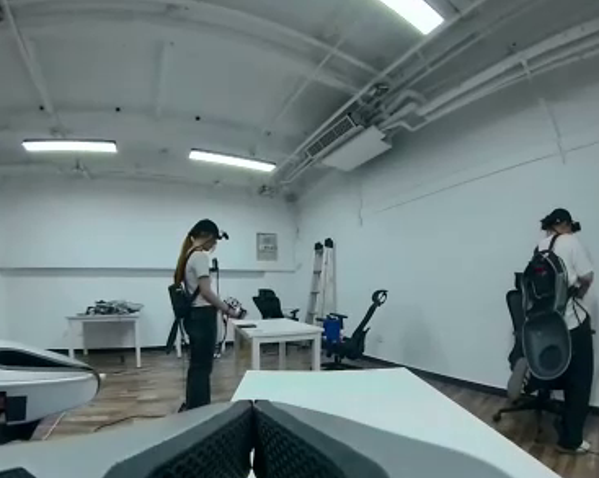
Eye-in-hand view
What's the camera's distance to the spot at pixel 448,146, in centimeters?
267.6 cm
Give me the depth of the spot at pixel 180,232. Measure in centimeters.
391.4 cm
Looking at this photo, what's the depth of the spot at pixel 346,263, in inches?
152.6 in
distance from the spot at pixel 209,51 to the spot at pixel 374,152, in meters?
2.289 m
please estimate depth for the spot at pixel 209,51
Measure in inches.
85.2 in
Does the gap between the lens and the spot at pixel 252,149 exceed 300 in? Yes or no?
no
